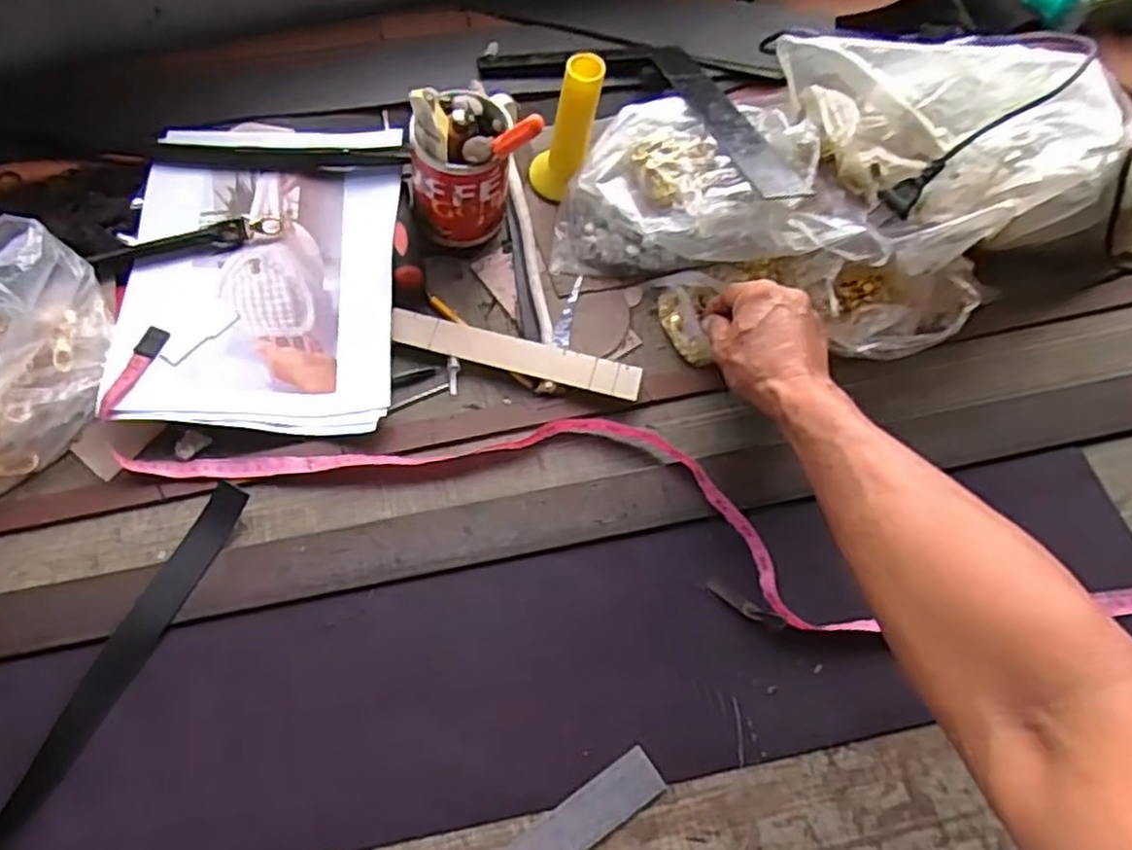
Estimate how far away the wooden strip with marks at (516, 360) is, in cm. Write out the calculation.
Edge pixels: (392, 323), (639, 386)
True size ≈ 20.5 cm
Size in the image = √((639 − 392)² + (386 − 323)²) = 255 px
Focal length ≈ 720 px
Depth = focal length × true size / size in the image = 720 × 20.5 / 255 = 57.9 cm
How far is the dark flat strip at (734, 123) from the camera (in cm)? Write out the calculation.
Edge pixels: (653, 47), (792, 198)
True size ≈ 17.7 cm
Size in the image = √((792 − 653)² + (198 − 47)²) = 205 px
Depth = focal length × true size / size in the image = 720 × 17.7 / 205 = 62.2 cm
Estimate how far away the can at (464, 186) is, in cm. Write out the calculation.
Edge pixels: (459, 90), (459, 249)
True size ≈ 13.2 cm
Size in the image = 249 − 90 = 159 px
Depth = focal length × true size / size in the image = 720 × 13.2 / 159 = 59.8 cm
